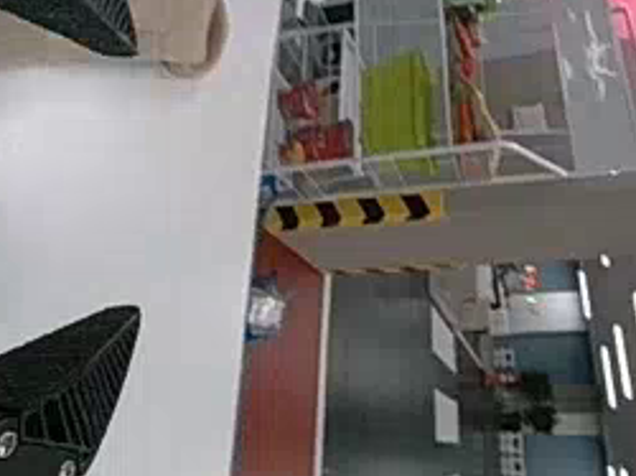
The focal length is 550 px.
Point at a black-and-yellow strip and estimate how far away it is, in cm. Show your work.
Pixel: (398, 210)
Edges: (268, 219), (443, 205)
Span in the image = √((443 - 268)² + (219 - 205)²) = 176 px
True span ≈ 77.7 cm
Distance from the camera = focal length · true span / span in the image = 550 · 77.7 / 176 = 242.8 cm
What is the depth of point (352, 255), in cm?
278.9
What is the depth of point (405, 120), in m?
1.618
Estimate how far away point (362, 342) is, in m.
3.812
